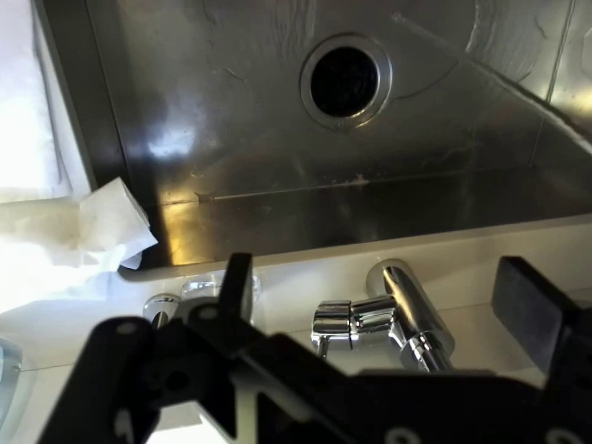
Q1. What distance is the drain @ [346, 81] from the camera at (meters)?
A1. The drain @ [346, 81] appears at a camera distance of 0.57 m.

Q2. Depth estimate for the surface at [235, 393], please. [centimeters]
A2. From the lens, the surface at [235, 393] is about 10 cm away.

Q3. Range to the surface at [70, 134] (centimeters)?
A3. In camera coordinates, the surface at [70, 134] has a depth of 37 cm.

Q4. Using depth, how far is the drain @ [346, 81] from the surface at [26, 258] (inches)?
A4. Measured in 3D, the distance from the drain @ [346, 81] to the surface at [26, 258] is 16 in.

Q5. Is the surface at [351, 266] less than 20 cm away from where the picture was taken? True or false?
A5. false

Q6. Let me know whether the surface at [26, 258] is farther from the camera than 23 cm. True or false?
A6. true

